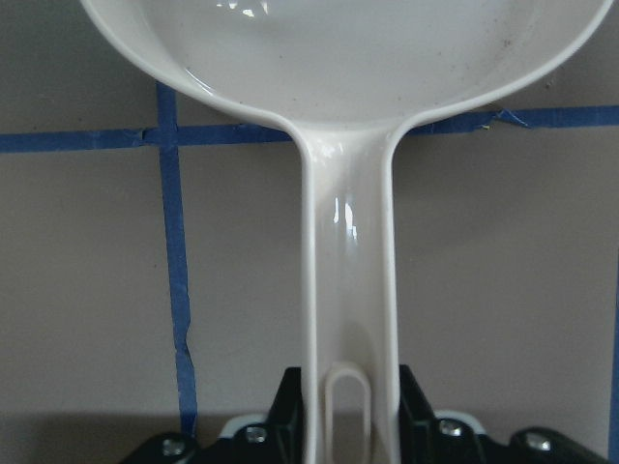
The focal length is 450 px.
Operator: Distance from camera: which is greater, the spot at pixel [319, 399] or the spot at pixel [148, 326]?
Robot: The spot at pixel [148, 326].
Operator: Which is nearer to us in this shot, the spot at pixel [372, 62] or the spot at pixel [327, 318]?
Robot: The spot at pixel [327, 318].
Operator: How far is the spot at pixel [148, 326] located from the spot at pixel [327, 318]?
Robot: 14.3 cm.
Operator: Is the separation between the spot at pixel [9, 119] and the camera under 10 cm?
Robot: No.
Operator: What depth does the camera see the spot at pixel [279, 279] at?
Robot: 24.3 cm.
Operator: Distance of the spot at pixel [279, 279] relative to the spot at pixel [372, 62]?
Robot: 12.0 cm.
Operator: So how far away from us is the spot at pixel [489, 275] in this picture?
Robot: 23.8 cm.
